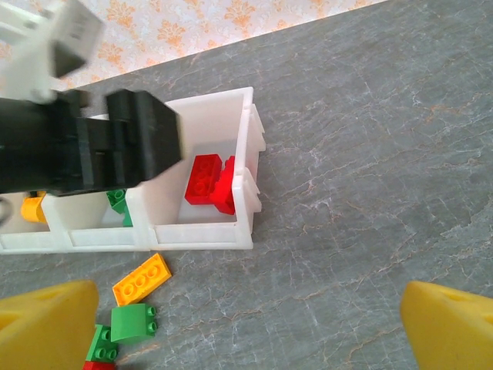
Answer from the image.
How far would the fingers have to move in a straight line to touch the green lego located at (134, 325)? Roughly is fine. Reply in plain English.
That's about 258 mm.
How far would the fingers have to move in a straight line to touch the orange lego located at (152, 273)? Roughly is fine. Reply in plain English.
That's about 276 mm.
